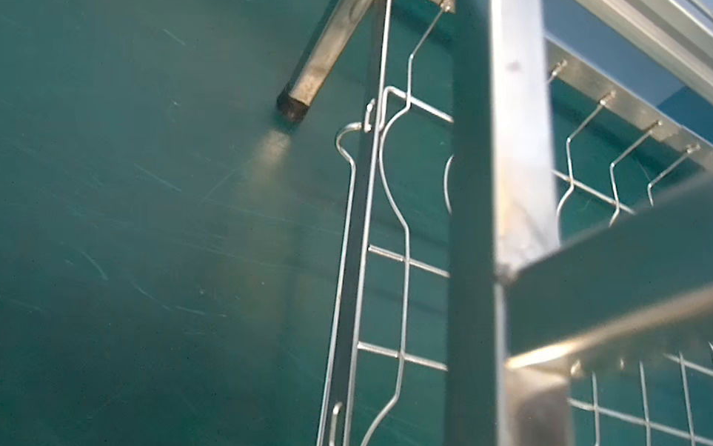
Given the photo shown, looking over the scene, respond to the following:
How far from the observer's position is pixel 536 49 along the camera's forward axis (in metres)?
0.088

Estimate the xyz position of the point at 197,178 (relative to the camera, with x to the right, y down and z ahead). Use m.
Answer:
(-0.070, -0.017, 0.218)

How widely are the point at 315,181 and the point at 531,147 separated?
178 mm

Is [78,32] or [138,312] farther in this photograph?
[78,32]

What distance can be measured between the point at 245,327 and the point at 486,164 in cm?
15.1

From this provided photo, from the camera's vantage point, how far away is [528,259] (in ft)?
0.220

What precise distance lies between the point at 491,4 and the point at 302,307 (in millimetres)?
154

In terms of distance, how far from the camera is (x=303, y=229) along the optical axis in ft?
0.768

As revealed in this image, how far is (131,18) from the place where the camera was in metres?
0.235

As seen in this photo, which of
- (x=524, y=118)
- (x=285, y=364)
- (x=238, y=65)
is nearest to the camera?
(x=524, y=118)

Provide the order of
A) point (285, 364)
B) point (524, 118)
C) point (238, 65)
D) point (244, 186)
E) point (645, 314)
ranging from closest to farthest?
point (645, 314), point (524, 118), point (285, 364), point (244, 186), point (238, 65)

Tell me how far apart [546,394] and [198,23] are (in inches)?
9.52

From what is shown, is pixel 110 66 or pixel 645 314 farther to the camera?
pixel 110 66

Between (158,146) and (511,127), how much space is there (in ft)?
0.579

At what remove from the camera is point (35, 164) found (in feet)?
0.616

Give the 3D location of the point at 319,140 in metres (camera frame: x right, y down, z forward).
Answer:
(-0.020, -0.037, 0.260)

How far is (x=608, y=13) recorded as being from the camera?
309 mm

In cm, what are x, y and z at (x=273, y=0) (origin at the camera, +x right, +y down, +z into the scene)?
(-4.5, -10.9, 28.2)

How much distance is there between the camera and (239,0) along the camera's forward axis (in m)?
0.270

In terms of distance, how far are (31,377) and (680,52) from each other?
381mm

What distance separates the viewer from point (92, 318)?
0.575 feet

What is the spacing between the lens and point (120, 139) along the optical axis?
0.208 m
